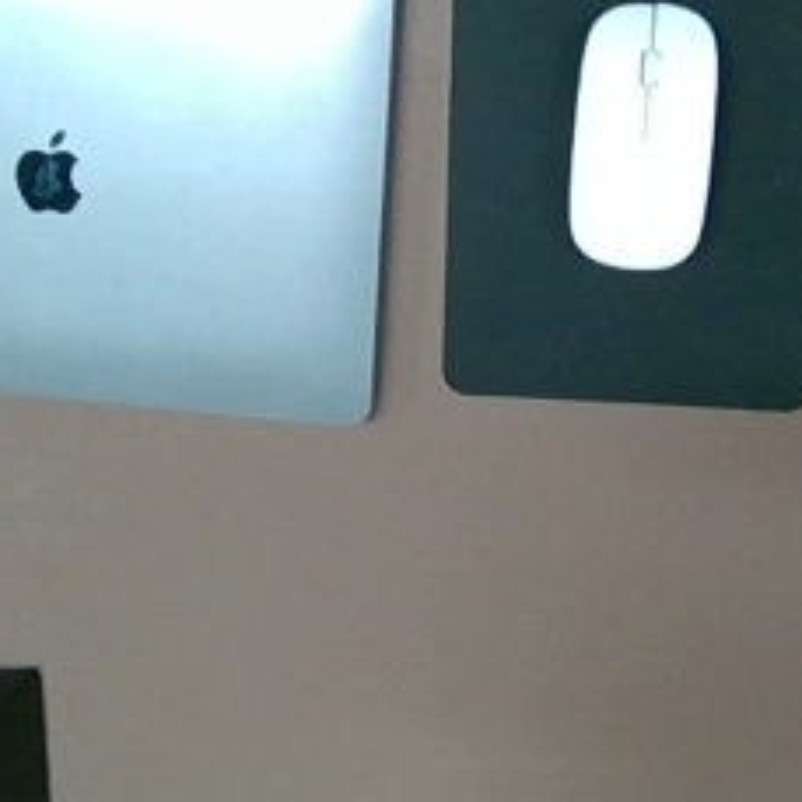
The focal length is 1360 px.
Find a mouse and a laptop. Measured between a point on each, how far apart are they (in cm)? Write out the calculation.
Mouse: pixel (646, 106), depth ≈ 57.0 cm
Laptop: pixel (40, 159), depth ≈ 60.3 cm
Difference in the image plane ≈ 26.7 cm
Depth difference = 60.3 - 57.0 = 3.3 cm
Total distance = √(difference in the image plane² + depth difference²) = √(26.7² + 3.3²) = 26.9 cm
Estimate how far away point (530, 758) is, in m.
0.632
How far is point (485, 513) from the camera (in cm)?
61.8
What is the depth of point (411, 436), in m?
0.616
